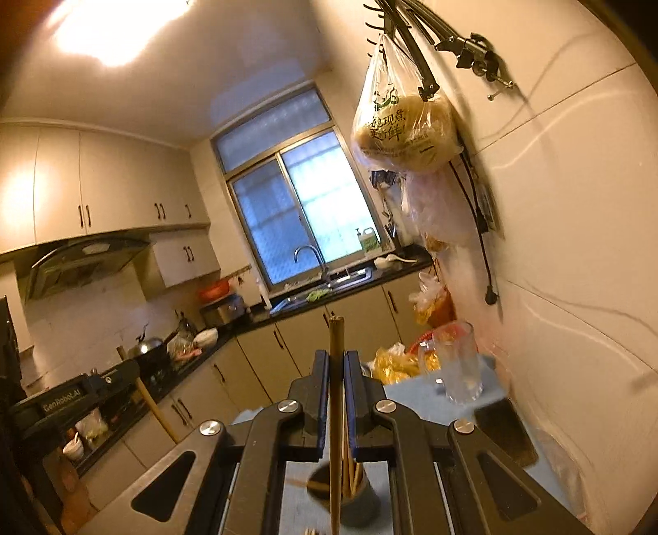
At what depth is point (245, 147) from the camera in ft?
6.72

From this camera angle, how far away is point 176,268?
1.64 meters

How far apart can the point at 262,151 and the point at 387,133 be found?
2.02 metres

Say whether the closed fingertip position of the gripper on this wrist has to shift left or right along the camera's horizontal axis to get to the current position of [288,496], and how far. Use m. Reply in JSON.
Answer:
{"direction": "left", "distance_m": 0.080}

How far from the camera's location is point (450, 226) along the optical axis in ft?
1.93

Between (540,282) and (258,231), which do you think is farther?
(258,231)

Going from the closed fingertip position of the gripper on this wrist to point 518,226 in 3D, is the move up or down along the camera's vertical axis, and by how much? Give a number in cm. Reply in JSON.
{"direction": "up", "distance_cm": 15.7}

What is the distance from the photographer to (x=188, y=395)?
112.1cm

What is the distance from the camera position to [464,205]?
0.55 m

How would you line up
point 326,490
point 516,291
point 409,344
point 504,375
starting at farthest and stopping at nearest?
point 409,344 → point 504,375 → point 516,291 → point 326,490

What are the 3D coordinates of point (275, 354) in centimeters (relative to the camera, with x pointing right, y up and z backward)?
(-40.2, -44.8, -169.9)

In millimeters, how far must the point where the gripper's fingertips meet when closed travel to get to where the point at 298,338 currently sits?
1547

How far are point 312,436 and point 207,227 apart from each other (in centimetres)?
244.0

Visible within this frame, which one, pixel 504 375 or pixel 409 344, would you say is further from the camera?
pixel 409 344

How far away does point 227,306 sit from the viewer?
1679 millimetres

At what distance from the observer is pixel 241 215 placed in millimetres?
2174

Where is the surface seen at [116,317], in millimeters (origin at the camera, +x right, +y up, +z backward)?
(-1467, -181, -1242)

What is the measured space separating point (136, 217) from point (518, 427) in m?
1.98

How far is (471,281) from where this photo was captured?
779mm

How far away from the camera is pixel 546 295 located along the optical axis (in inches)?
13.24

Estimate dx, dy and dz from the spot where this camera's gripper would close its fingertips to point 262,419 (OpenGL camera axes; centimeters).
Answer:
(-2.3, -0.4, 5.8)

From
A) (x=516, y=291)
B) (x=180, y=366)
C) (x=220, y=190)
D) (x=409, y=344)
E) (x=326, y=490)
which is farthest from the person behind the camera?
(x=220, y=190)

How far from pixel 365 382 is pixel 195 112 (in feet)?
7.79

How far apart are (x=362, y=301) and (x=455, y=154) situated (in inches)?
44.90

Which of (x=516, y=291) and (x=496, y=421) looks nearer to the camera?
(x=496, y=421)

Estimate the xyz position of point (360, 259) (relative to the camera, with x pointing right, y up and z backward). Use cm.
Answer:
(22.8, 25.2, -205.4)

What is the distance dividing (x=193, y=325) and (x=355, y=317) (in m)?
1.29
